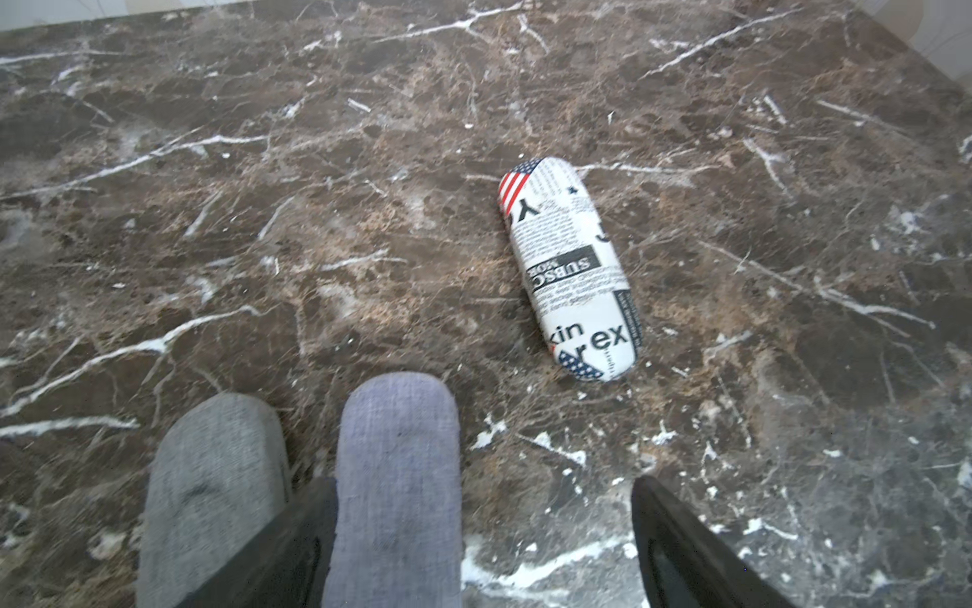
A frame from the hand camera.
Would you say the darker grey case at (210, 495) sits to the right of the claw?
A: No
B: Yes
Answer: A: No
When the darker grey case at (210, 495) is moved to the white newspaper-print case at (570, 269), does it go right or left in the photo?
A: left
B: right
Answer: B: right
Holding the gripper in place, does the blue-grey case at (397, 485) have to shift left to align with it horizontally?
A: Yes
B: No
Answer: B: No
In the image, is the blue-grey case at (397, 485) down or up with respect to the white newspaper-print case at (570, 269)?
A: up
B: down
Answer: B: down
